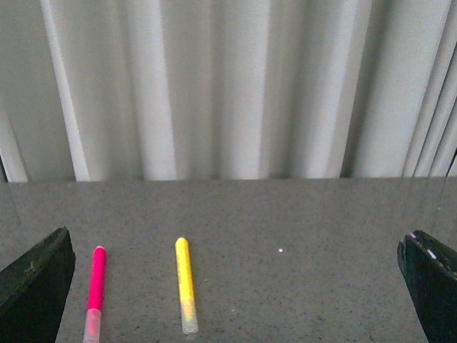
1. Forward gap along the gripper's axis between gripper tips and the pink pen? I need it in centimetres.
Approx. 23.0 centimetres.
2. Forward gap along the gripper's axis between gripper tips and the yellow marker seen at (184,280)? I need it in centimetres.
Approx. 24.6 centimetres.
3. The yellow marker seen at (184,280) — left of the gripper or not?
Yes.
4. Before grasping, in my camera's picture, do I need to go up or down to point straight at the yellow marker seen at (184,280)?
Down.
